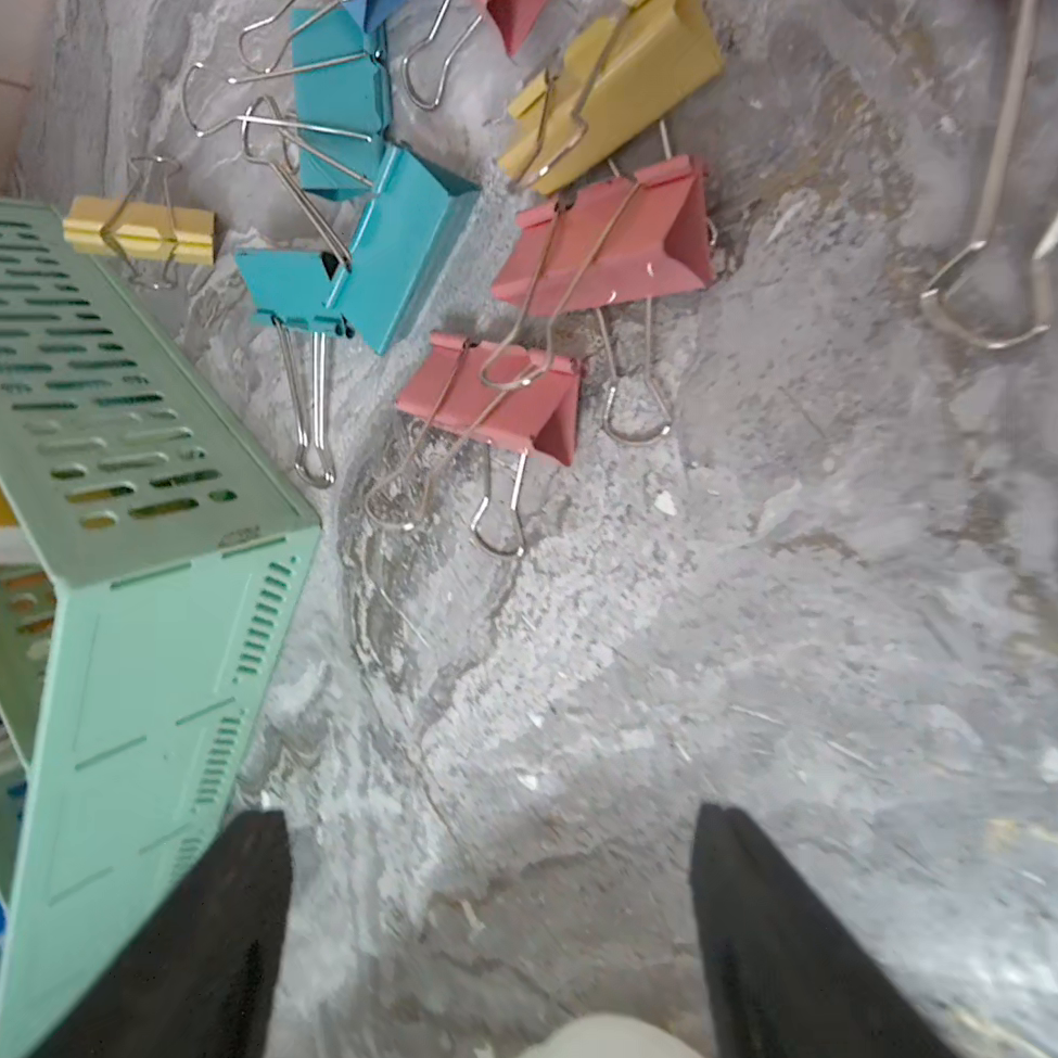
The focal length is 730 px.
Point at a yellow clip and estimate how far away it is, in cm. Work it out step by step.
Pixel: (657, 63)
Edges: (571, 42), (648, 126)
Size in the image = √((648 - 571)² + (126 - 42)²) = 114 px
Real size ≈ 2.7 cm
Distance = focal length × real size / size in the image = 730 × 2.7 / 114 = 17.3 cm
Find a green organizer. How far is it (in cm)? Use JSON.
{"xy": [128, 641], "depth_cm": 23.1}
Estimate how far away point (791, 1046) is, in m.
0.073
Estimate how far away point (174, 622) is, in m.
0.242
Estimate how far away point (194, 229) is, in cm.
27.8
